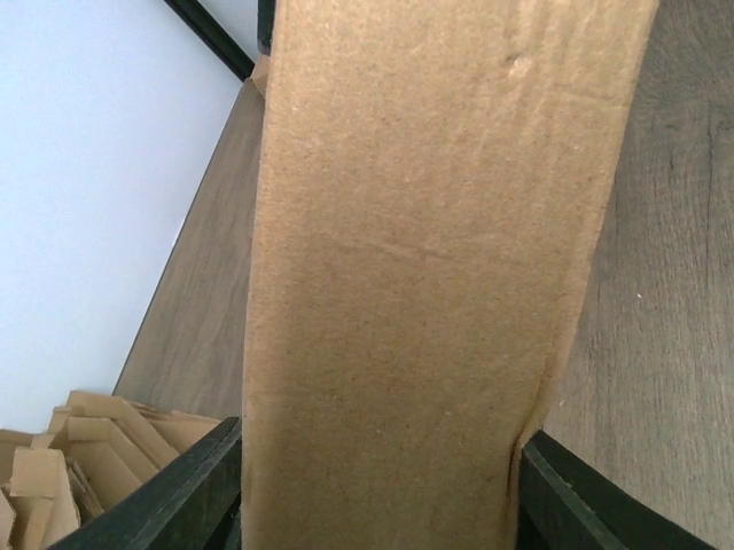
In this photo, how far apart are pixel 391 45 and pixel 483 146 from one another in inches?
0.82

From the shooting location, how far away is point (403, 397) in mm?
79

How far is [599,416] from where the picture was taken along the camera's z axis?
0.272 metres

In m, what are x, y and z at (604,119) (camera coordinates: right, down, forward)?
(0.037, -0.025, 0.070)

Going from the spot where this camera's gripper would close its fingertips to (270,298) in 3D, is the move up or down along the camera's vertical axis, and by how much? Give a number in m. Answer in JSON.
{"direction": "up", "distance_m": 0.031}

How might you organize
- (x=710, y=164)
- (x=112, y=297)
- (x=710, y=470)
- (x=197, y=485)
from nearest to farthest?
(x=197, y=485), (x=710, y=470), (x=710, y=164), (x=112, y=297)

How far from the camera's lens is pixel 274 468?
0.081 meters

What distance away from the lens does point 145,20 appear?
0.670m

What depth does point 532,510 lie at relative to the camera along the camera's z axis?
0.073 metres

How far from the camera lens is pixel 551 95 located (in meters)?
0.070

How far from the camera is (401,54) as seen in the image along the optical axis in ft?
0.221

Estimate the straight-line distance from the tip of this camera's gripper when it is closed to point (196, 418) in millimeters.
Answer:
419

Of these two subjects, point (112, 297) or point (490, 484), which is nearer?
point (490, 484)

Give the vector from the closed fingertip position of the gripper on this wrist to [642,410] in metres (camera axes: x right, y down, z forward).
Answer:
(0.159, 0.043, 0.166)

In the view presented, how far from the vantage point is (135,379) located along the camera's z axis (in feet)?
1.831

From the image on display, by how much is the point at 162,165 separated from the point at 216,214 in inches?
5.56

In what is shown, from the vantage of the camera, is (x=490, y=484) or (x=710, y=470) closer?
(x=490, y=484)

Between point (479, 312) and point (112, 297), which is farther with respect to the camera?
point (112, 297)

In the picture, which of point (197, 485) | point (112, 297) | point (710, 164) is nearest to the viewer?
point (197, 485)

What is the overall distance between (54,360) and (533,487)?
2.083 feet

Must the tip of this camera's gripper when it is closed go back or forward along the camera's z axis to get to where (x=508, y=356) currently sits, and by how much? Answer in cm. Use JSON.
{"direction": "back", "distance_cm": 1.7}

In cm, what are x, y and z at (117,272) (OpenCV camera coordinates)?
(-35.2, -0.9, 61.7)

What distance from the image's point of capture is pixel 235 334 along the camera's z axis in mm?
491

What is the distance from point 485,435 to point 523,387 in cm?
1.1

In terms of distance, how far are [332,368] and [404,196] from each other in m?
0.031

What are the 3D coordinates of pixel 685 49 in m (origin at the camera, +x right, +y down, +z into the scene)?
(0.247, -0.181, 0.350)
